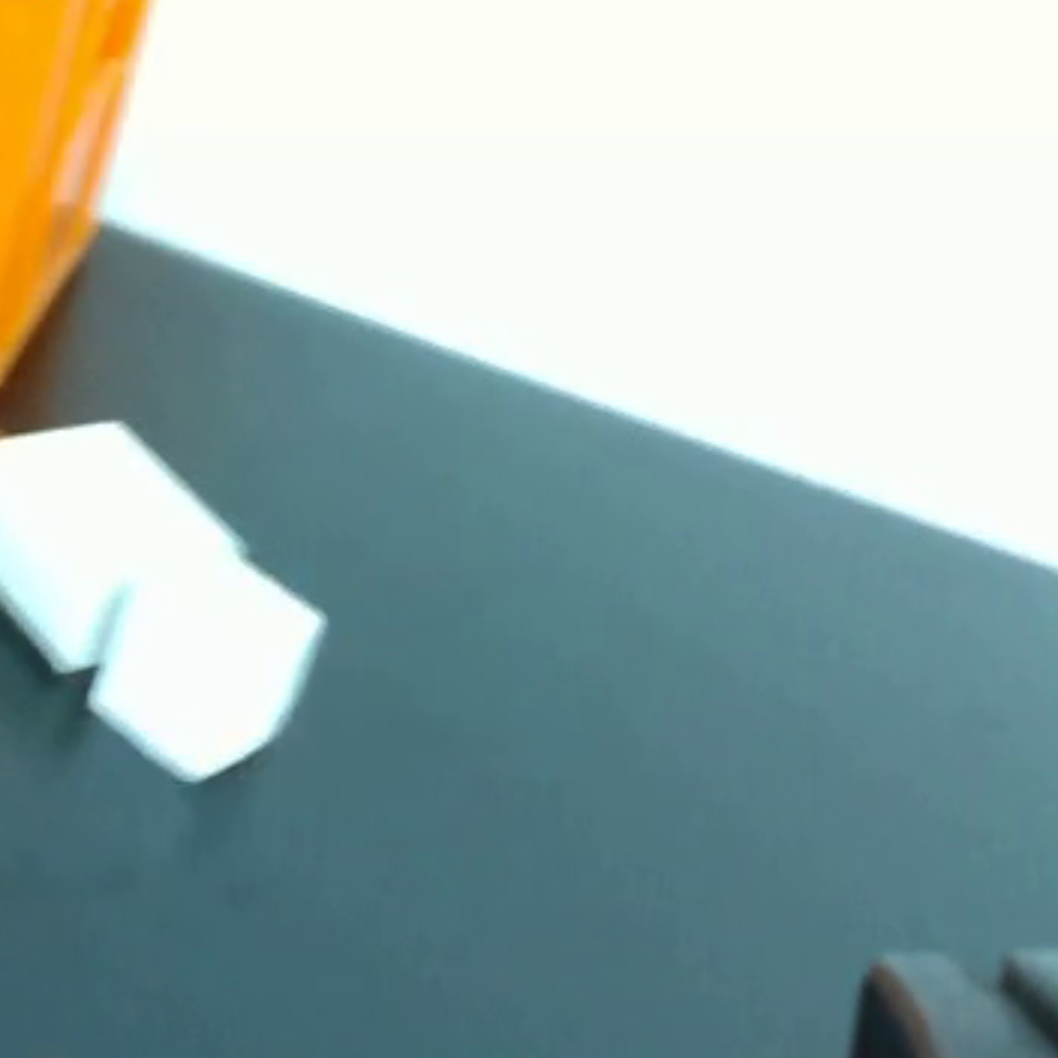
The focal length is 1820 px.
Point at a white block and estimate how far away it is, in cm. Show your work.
Position in the image: (211, 650)
Edge pixels: (145, 751), (262, 576)
Apparent span = sqrt((262 - 145)**2 + (751 - 576)**2) = 211 px
Actual span ~ 4.7 cm
Depth = focal length * actual span / apparent span = 1820 * 4.7 / 211 = 40.5 cm
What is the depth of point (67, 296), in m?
0.553
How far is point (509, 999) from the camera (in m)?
0.377
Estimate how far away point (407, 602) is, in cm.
47.9
